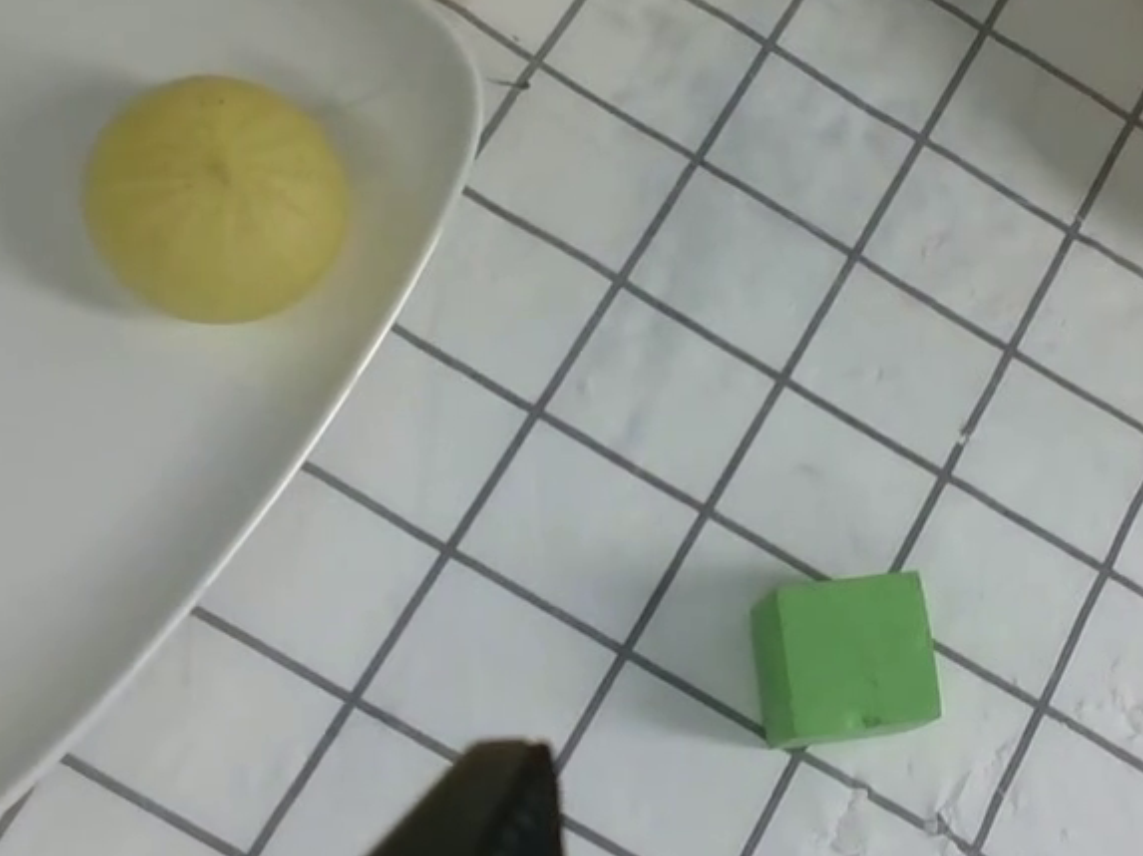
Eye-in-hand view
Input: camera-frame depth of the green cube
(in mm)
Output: I'd estimate 403 mm.
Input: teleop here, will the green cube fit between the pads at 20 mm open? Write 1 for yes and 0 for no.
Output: 0
